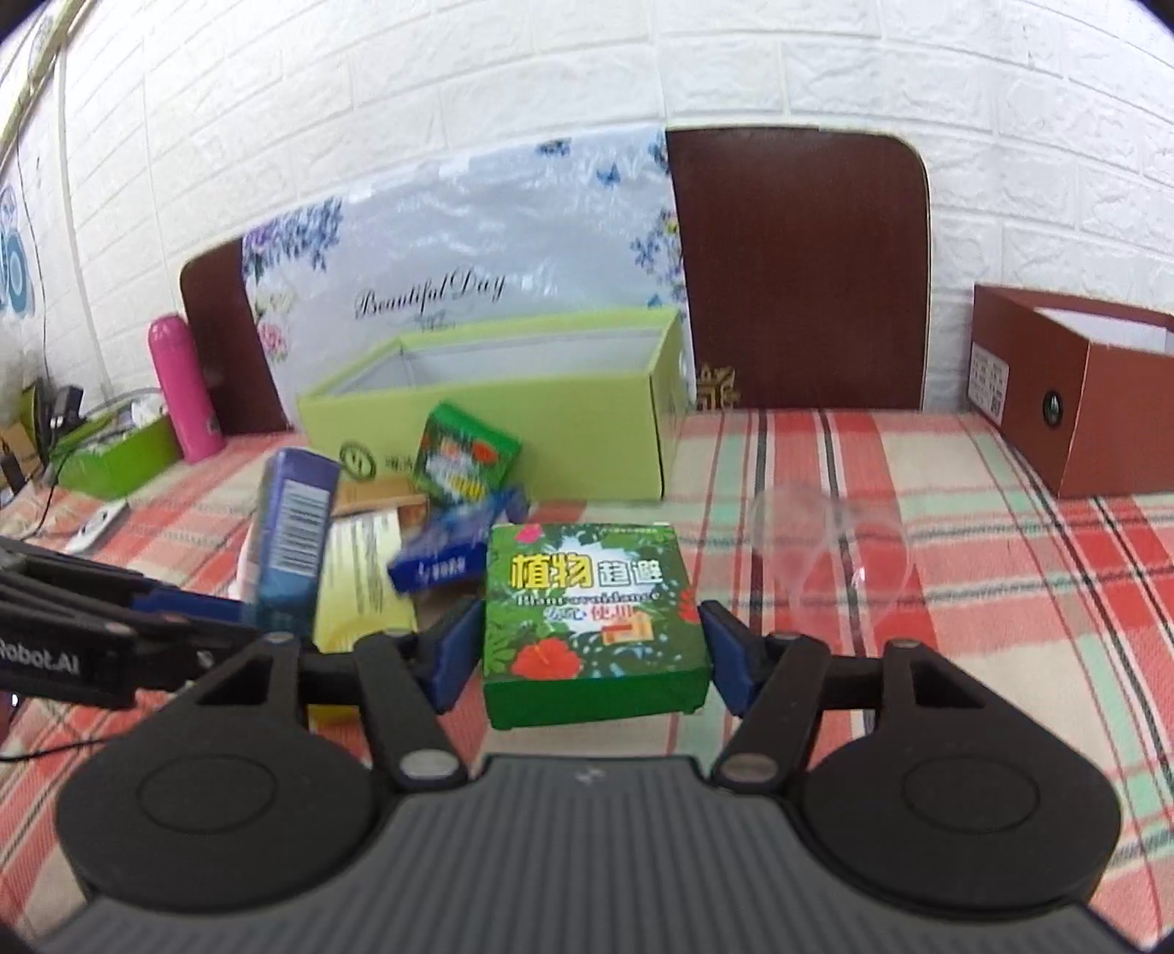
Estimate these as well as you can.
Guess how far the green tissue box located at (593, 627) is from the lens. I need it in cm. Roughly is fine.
12 centimetres
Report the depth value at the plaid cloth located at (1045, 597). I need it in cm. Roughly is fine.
21 centimetres
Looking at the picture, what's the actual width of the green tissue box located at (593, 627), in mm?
50 millimetres
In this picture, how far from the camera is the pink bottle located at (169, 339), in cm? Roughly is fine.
52 centimetres
